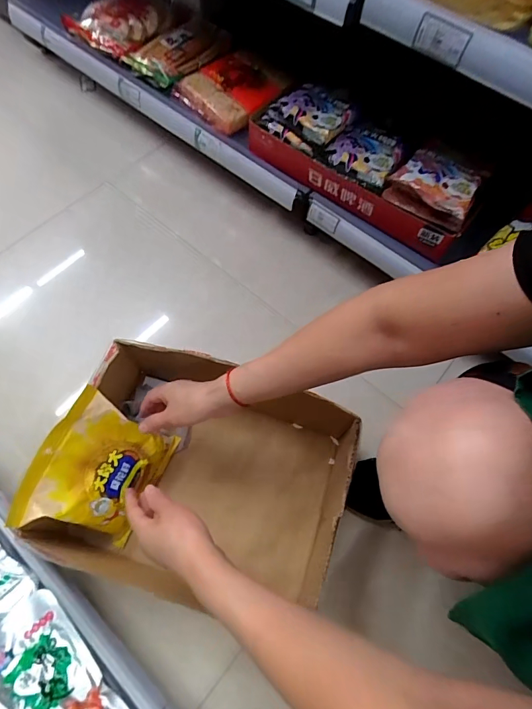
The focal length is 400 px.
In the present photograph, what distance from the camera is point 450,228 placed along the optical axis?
2.013 ft

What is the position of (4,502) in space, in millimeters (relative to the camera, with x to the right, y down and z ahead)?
(-334, 189, 508)

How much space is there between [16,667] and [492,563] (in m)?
0.452

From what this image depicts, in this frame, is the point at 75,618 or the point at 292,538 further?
the point at 292,538

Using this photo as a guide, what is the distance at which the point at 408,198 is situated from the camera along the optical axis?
0.627 meters

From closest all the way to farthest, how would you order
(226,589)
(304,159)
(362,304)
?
(226,589) < (362,304) < (304,159)

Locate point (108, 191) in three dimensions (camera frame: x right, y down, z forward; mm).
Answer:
(-339, -351, 857)

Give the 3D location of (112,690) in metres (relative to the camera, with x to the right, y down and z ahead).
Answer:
(-0.157, 0.345, 0.407)

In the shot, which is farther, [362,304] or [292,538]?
[292,538]

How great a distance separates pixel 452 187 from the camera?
0.614 m

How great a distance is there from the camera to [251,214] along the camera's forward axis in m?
0.858

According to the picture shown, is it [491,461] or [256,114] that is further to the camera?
[256,114]

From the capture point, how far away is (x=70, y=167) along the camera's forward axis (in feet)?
4.520

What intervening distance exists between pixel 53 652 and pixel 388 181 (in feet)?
2.451

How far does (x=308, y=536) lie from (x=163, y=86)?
2.962 ft

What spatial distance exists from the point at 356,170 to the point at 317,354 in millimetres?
417

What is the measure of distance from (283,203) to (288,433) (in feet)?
1.413

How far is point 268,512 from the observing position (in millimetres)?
614

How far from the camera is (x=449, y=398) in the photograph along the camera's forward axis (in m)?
0.290

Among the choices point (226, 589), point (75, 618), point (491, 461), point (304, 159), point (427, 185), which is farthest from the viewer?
point (304, 159)

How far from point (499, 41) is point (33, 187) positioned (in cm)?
151.0

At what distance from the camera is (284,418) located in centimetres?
65.7

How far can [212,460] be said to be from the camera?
633mm
